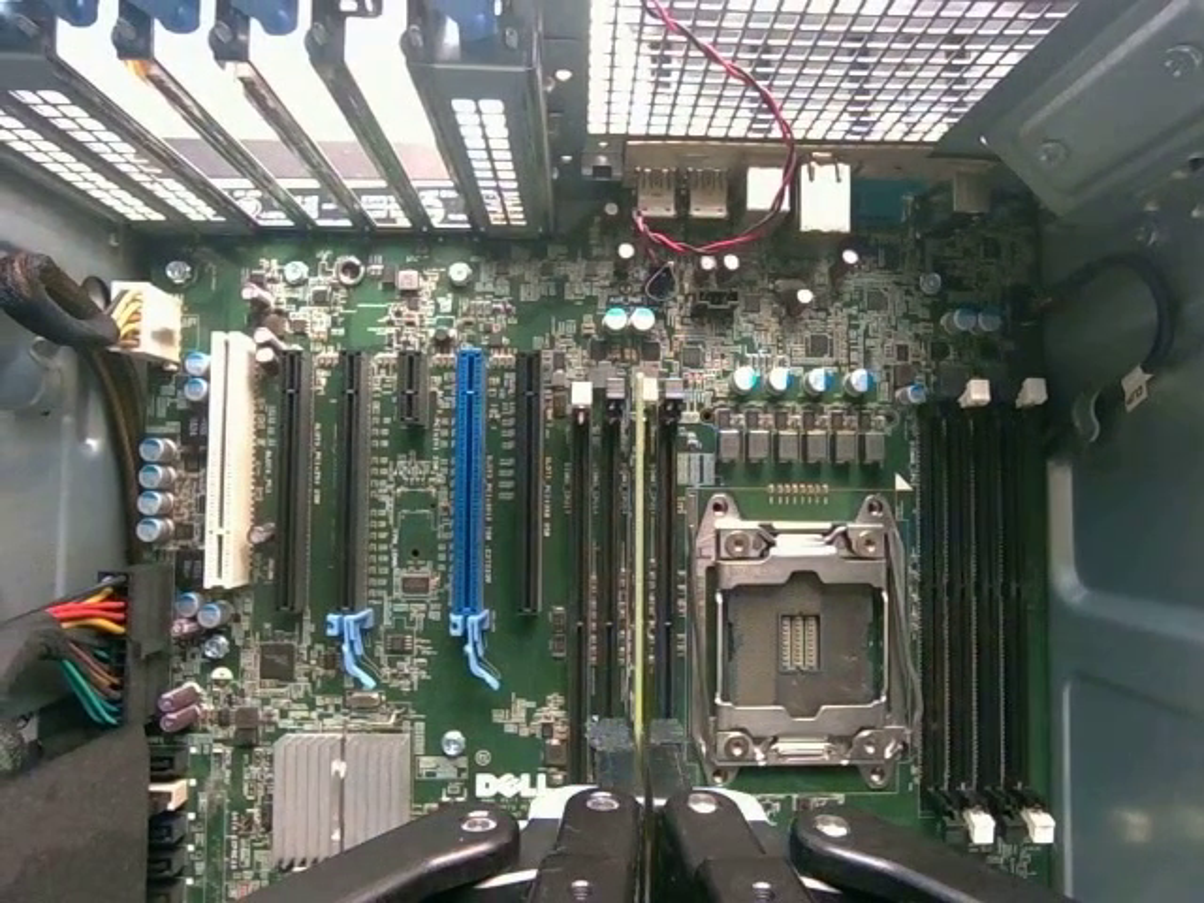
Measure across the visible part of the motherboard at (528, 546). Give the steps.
Physical size ≈ 31.4 cm
Edge pixels: (161, 557), (1041, 533)
Apparent size = √((1041 − 161)² + (557 − 533)²) = 880 px
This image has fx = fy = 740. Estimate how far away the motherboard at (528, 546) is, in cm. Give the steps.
Distance from the camera = focal length × physical size / apparent size = 740 × 31.4 / 880 = 26.4 cm
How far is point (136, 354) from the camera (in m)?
0.245
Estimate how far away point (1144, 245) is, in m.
0.221
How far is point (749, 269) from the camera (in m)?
0.268
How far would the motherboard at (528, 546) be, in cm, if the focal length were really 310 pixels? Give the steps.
Distance from the camera = focal length × physical size / apparent size = 310 × 31.4 / 880 = 11.1 cm
